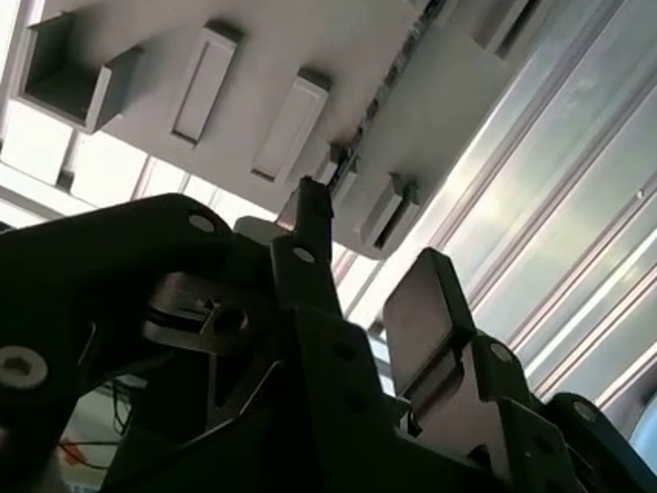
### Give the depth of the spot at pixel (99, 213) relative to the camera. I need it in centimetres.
10.2 centimetres.

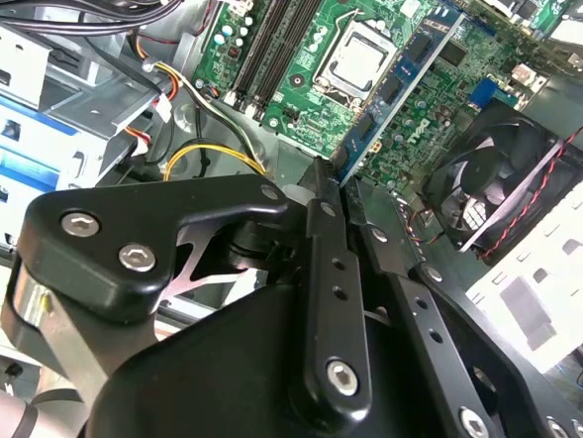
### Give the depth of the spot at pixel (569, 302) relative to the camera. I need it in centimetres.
47.4 centimetres.

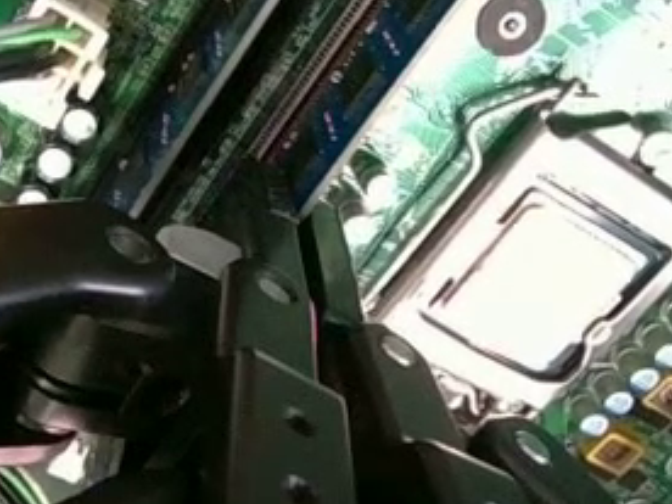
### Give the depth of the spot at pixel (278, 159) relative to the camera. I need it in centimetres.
17.5 centimetres.

